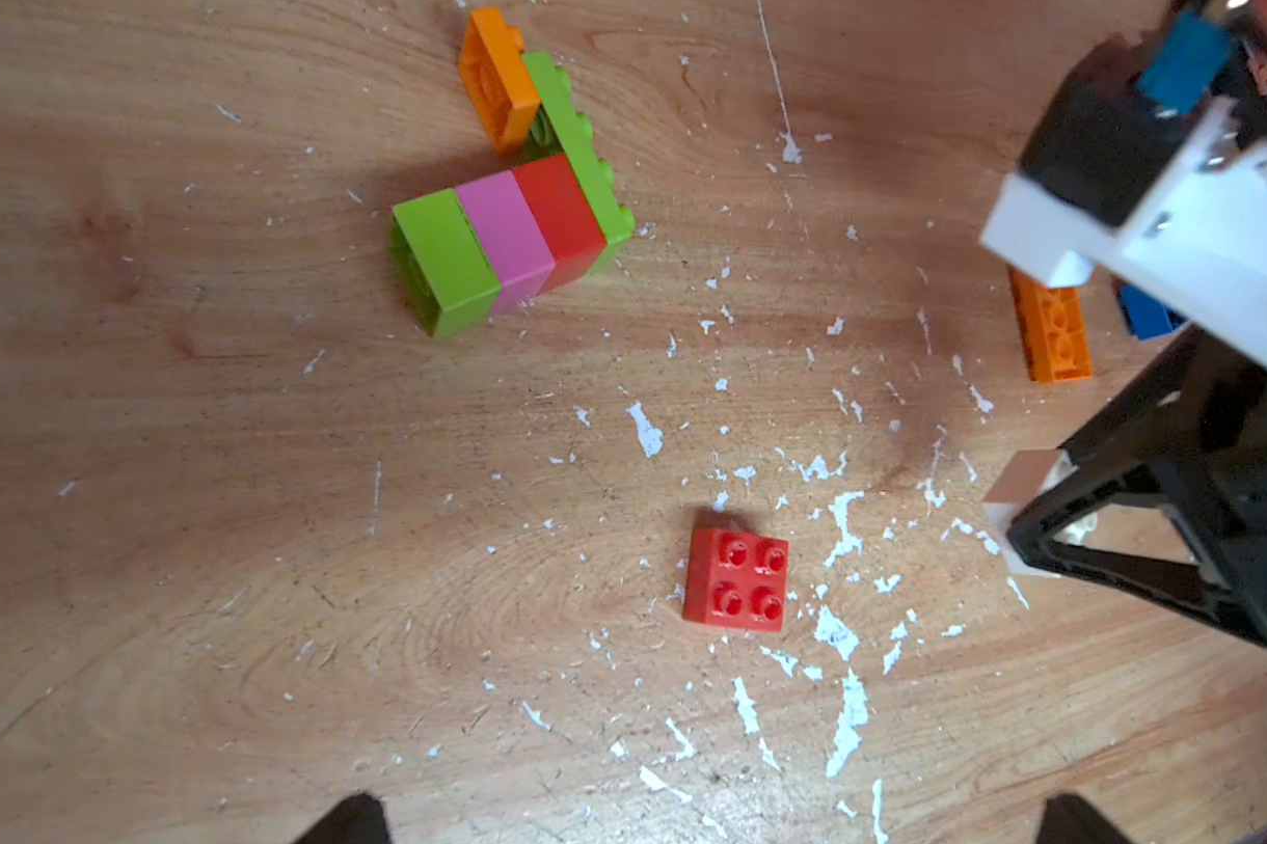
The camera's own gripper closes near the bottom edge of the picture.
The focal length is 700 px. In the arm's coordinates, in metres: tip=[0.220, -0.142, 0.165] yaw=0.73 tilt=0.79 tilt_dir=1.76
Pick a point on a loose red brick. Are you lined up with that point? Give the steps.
Loose red brick: pixel (734, 578)
Where the gripper would land if it went straight down: (495, 684)
Gap right in the image ~ 0.077 m
Gap up in the image ~ 0.032 m
Image right, in the arm's axes = (cos(yaw), sin(yaw)) = (cos(0.73), sin(0.73)) = (0.745, 0.667)
Image up, in the arm's axes = (-sin(yaw), cos(yaw)) = (-0.667, 0.745)
Move = gap right * image right + gap up * image up = 0.077 * (0.745, 0.667) + 0.032 * (-0.667, 0.745) = (0.036, 0.075) m
New position = tip + move = (0.220, -0.142) + (0.036, 0.075) = (0.256, -0.067) m
Length of the move = sqrt(0.036**2 + 0.075**2) = 0.083 m
Lined up (within 0.02 m)? 0.083 >= 0.02, so no
